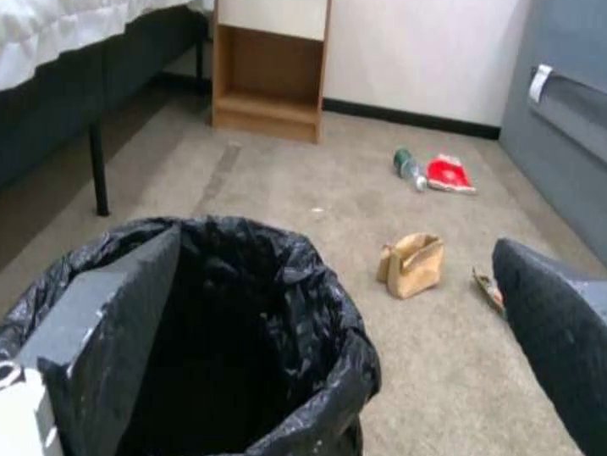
From where the picture was taken, the point at x=13, y=342 is about 28 cm away.
Looking through the camera, the point at x=380, y=192 is about 128 cm away.
The point at x=115, y=121 lies at roughly 143 cm from the camera.
